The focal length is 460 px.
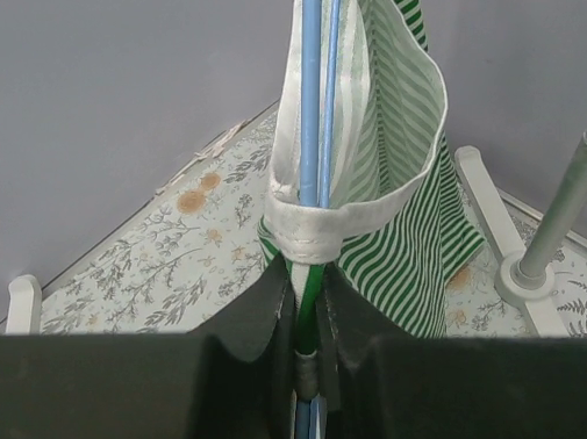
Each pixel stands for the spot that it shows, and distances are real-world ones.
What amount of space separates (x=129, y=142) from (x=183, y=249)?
15.5cm

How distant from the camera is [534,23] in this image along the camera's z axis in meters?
0.42

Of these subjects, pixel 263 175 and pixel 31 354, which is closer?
pixel 31 354

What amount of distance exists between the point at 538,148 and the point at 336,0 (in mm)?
489

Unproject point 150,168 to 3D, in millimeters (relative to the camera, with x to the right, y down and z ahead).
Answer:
(-200, -71, 644)

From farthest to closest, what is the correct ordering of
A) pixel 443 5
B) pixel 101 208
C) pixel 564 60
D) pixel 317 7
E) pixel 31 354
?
pixel 101 208, pixel 443 5, pixel 564 60, pixel 317 7, pixel 31 354

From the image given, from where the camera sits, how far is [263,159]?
2.159ft

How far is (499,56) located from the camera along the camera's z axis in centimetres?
47.1

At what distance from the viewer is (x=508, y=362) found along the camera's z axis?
0.03 metres

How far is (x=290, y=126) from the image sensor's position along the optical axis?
4.65 inches

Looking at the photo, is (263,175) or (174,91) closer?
(174,91)

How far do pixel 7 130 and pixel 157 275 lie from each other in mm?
232

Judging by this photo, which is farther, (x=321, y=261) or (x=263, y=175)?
(x=263, y=175)

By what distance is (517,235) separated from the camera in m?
0.51

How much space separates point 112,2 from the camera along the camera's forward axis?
1.574ft

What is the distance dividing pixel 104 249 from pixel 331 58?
575 mm

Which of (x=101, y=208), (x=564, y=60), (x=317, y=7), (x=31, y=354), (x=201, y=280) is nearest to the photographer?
(x=31, y=354)

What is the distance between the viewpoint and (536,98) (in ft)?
1.55

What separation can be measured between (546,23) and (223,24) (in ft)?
1.26

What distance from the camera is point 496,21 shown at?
17.50 inches

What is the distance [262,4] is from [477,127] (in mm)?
333

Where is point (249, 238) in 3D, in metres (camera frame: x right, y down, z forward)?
(-0.056, 0.024, 0.592)

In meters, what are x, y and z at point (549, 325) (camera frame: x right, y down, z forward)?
(0.262, 0.109, 0.458)
